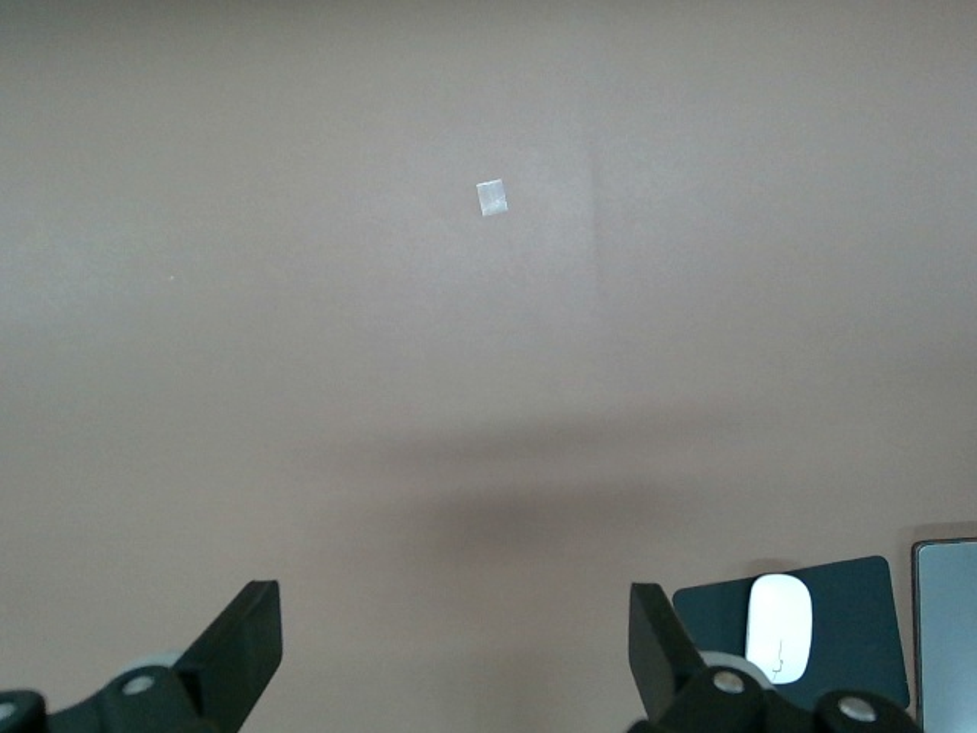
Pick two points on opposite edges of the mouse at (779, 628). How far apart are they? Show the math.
Physical size ≈ 5.9 cm
Edge pixels: (747, 626), (811, 631)
Apparent size = √((811 − 747)² + (631 − 626)²) = 64 px
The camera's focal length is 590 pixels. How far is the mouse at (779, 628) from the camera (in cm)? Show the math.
Depth = focal length × physical size ÷ apparent size = 590 × 5.9 ÷ 64 = 54.4 cm
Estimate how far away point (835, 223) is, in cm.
53.0
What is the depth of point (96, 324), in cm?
59.6
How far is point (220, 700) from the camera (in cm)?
11.9
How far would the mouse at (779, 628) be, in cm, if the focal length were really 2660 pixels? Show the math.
Depth = focal length × physical size ÷ apparent size = 2660 × 5.9 ÷ 64 = 245.2 cm
